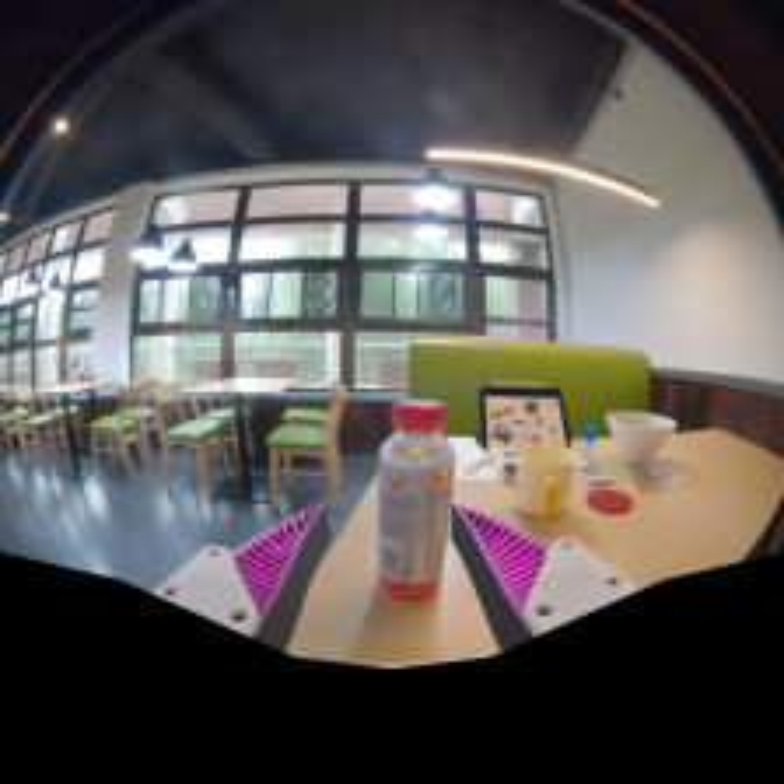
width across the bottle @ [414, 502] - 55 mm
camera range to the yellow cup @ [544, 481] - 368 mm
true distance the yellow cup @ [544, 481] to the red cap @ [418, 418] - 255 mm
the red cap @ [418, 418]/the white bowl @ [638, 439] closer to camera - the red cap
